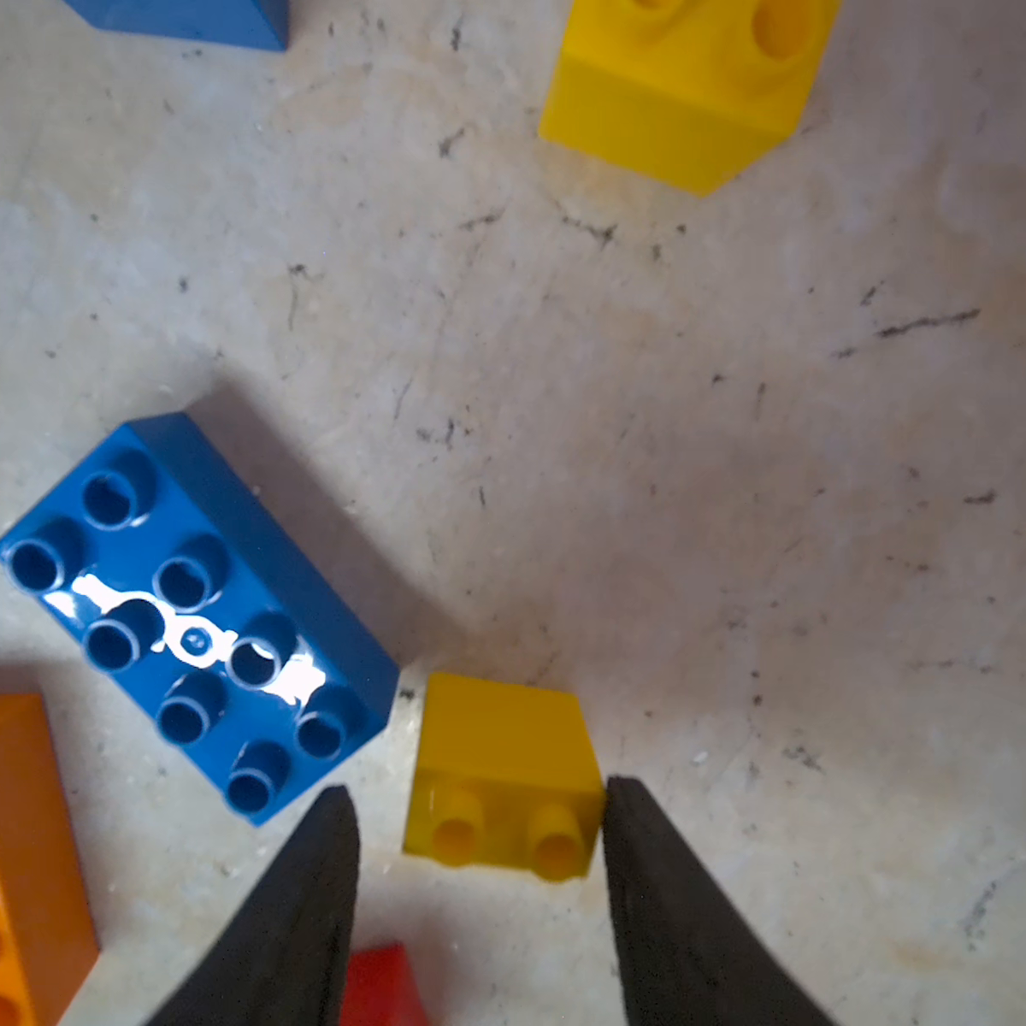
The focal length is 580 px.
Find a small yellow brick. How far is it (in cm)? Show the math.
Position in the image: (500, 763)
Endpoints: (415, 765), (604, 793)
Span in pixels = √((604 − 415)² + (793 − 765)²) = 191 px
Physical span ≈ 2.9 cm
Distance = focal length × physical span / span in pixels = 580 × 2.9 / 191 = 8.8 cm
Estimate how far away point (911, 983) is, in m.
0.139
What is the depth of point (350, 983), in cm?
12.6
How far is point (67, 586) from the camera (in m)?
0.093
